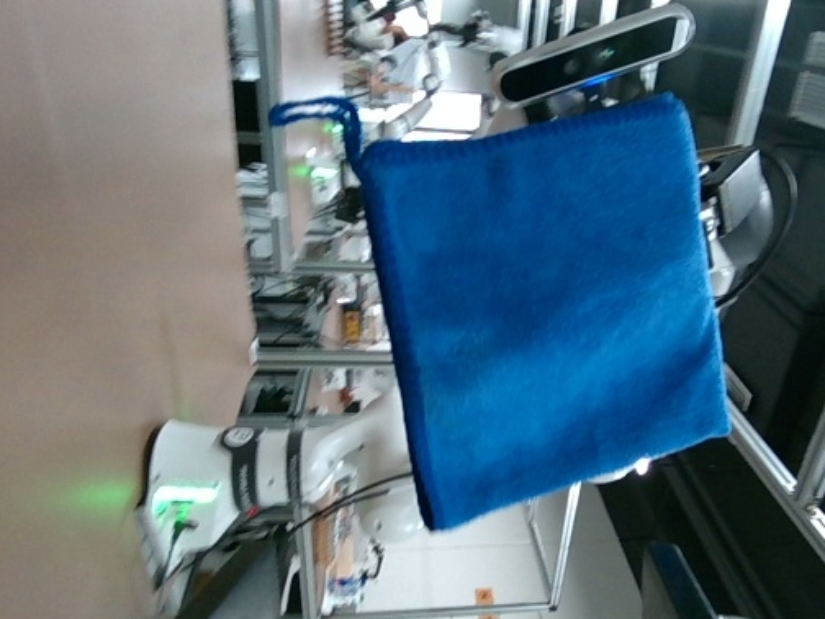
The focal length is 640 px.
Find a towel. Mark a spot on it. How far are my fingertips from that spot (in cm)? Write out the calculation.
Where the fingertips would meet: at (461, 582), depth ≈ 16.4 cm
Towel: at (540, 249), depth ≈ 24.0 cm
Forward = object depth − fingertip depth = 24.0 − 16.4 = 7.6 cm
Right of the fingertips ≈ 2.5 cm
Down from the fingertips ≈ -9.7 cm
Total distance = √(forward² + right² + down²) = √(7.6² + 2.5² + (-9.7)²) = 12.6 cm
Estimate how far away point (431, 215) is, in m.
0.229
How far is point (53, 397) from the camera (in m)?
0.635
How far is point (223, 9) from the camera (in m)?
1.280
